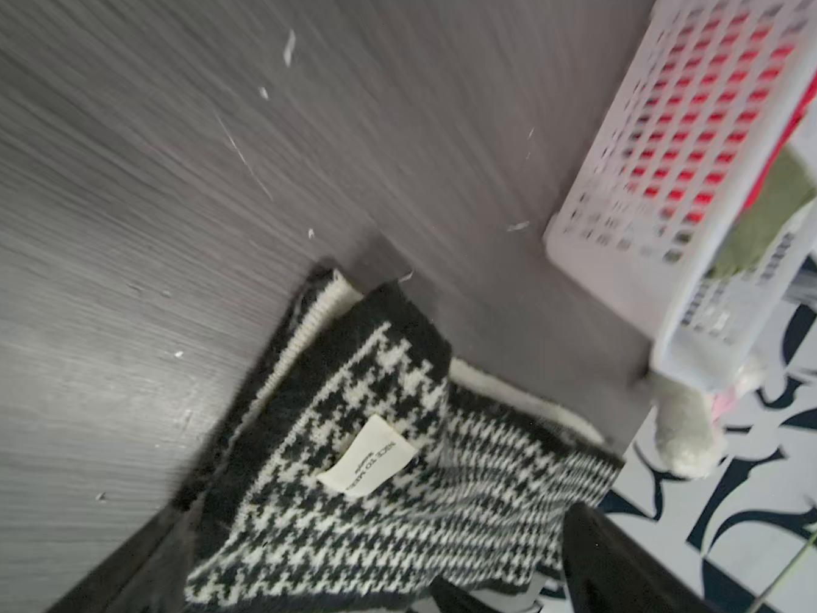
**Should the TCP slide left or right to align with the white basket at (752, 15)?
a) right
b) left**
a) right

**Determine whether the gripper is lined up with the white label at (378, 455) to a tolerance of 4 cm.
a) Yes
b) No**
b) No

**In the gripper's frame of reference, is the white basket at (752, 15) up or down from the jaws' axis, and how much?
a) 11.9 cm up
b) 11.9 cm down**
a) 11.9 cm up

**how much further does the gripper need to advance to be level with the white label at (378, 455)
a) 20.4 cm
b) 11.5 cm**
b) 11.5 cm

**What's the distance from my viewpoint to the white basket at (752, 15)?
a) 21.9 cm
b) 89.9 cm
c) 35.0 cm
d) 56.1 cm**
a) 21.9 cm

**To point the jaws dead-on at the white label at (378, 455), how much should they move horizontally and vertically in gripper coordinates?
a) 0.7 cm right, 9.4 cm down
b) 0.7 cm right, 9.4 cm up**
a) 0.7 cm right, 9.4 cm down

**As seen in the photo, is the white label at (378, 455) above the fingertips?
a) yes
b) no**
a) yes

